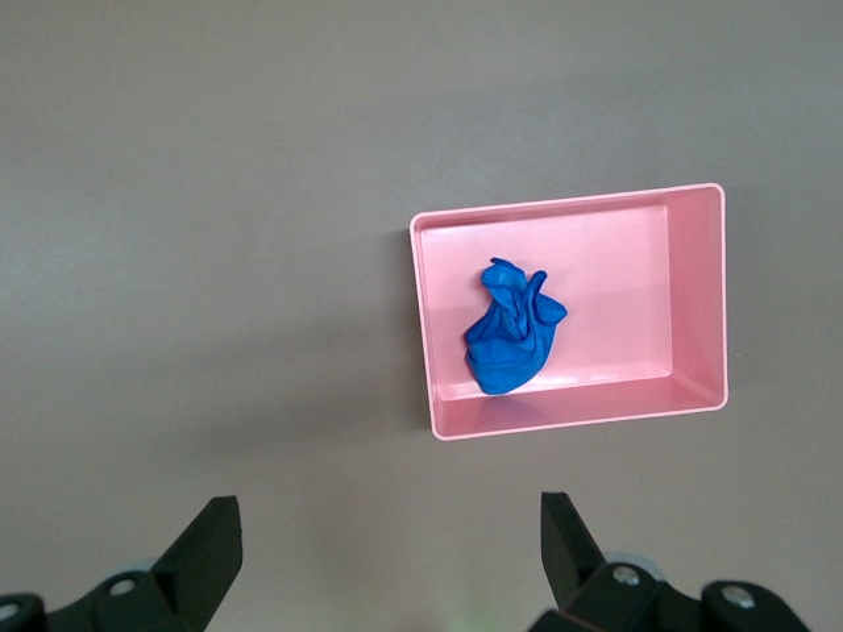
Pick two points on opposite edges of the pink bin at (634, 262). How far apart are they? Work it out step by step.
Physical size: about 33.7 cm
Edges: (422, 327), (724, 296)
Size in the image = sqrt((724 - 422)^2 + (327 - 296)^2) = 304 px
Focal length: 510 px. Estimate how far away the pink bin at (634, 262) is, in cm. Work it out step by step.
Distance = focal length * physical size / size in the image = 510 * 33.7 / 304 = 56.5 cm
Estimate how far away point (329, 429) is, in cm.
64.9
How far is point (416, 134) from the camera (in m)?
0.592
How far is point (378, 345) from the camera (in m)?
0.632
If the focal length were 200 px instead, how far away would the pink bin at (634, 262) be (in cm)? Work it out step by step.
Distance = focal length * physical size / size in the image = 200 * 33.7 / 304 = 22.2 cm
